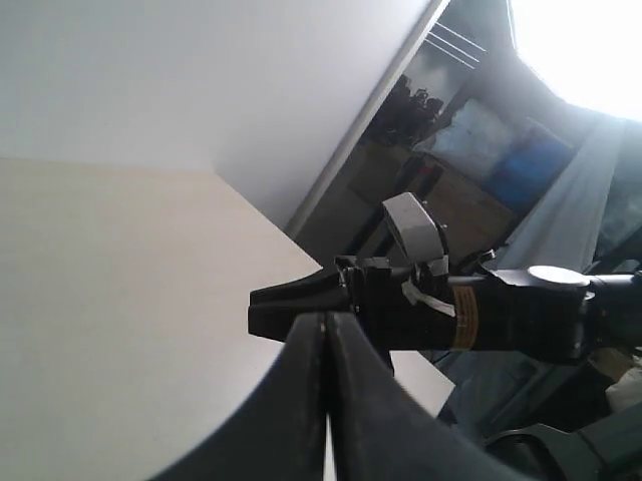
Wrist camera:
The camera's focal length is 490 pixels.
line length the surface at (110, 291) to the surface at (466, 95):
119 inches
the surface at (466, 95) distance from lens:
128 inches
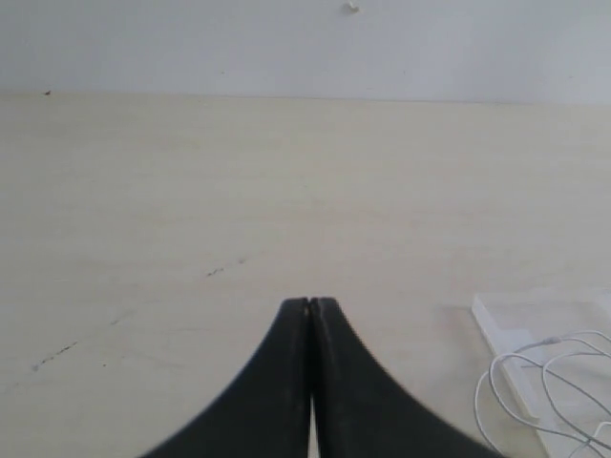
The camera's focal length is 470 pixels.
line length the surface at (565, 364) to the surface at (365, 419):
13 inches
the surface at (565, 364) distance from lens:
13 inches
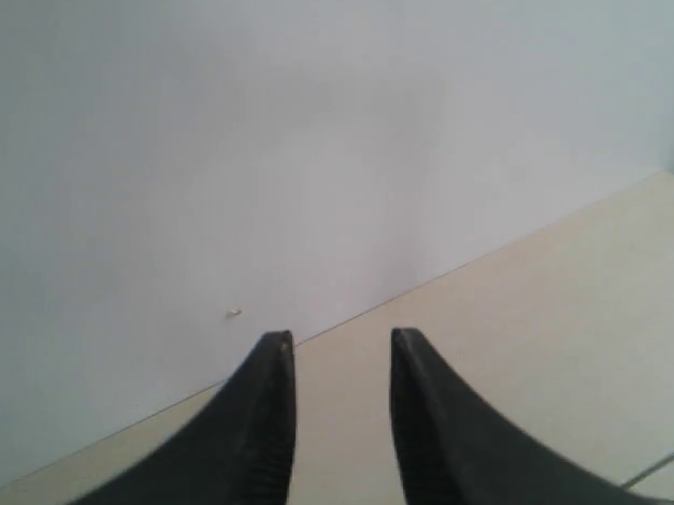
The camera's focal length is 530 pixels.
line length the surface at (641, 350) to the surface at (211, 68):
27 inches
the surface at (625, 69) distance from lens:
32 inches
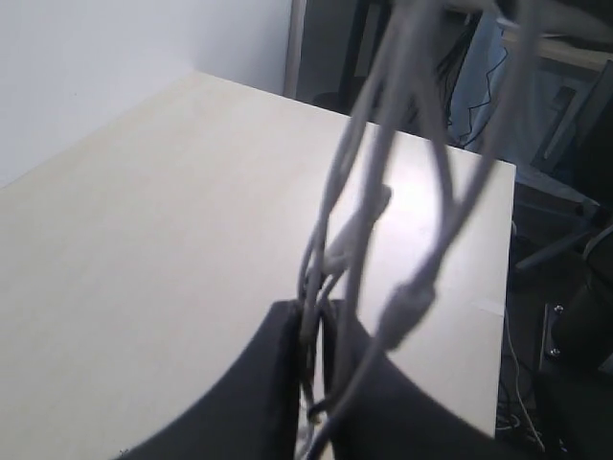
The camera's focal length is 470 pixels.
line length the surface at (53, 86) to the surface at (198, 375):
19 inches
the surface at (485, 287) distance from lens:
25 inches
